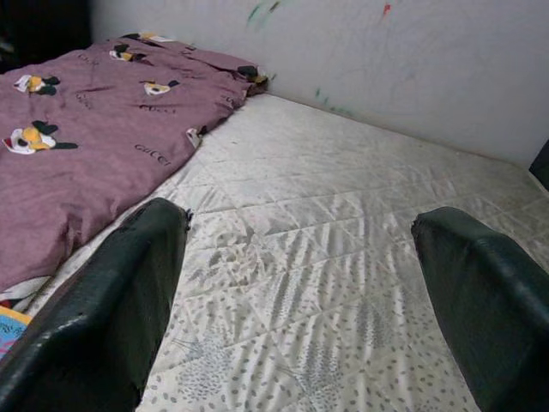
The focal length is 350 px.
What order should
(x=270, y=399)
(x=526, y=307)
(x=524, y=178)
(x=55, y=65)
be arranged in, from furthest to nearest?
(x=524, y=178)
(x=55, y=65)
(x=270, y=399)
(x=526, y=307)

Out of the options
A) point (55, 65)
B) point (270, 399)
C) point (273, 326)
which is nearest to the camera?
point (270, 399)

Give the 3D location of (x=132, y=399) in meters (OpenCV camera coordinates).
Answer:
(-0.029, 0.040, 0.071)

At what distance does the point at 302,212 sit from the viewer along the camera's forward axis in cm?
78.2

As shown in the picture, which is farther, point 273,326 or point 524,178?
point 524,178

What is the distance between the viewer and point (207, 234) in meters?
0.656

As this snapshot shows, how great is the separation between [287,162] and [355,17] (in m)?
0.657

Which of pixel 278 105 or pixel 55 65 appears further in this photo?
pixel 278 105

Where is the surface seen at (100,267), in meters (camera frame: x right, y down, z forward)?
(-0.032, 0.012, 0.064)

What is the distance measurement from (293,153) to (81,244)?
2.038ft

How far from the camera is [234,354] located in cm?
47.2

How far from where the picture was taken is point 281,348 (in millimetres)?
494

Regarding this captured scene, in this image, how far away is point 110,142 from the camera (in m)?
0.808

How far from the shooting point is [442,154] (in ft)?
4.162

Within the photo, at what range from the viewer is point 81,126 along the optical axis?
0.846m

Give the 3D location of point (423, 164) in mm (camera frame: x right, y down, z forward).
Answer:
(496, -130, 1161)

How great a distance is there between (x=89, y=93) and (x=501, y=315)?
1.139 metres

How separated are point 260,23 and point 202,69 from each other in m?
0.282

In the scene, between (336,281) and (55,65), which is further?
(55,65)

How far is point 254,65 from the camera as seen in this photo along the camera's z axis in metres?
1.315

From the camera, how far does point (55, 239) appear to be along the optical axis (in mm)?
521

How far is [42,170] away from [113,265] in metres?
0.748

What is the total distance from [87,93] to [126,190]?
486 mm
